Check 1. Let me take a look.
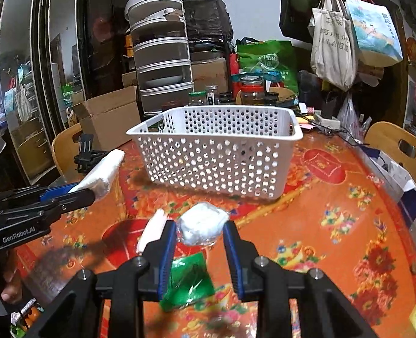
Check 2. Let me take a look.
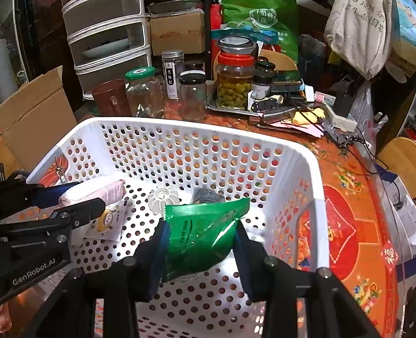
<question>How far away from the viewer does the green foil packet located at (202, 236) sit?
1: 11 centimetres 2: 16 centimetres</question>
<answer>1</answer>
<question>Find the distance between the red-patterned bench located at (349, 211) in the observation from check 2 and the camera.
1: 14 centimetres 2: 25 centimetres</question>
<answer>2</answer>
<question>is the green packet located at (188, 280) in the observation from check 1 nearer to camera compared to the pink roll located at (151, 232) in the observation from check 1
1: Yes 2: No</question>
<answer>1</answer>
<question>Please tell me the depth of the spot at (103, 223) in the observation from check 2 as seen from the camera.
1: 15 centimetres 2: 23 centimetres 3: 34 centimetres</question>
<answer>2</answer>
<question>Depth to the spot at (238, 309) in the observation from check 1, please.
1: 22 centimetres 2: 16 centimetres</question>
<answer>2</answer>
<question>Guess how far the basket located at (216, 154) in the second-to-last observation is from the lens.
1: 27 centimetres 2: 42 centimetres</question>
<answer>1</answer>
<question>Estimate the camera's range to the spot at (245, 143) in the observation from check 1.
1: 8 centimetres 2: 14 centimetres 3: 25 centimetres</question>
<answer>3</answer>
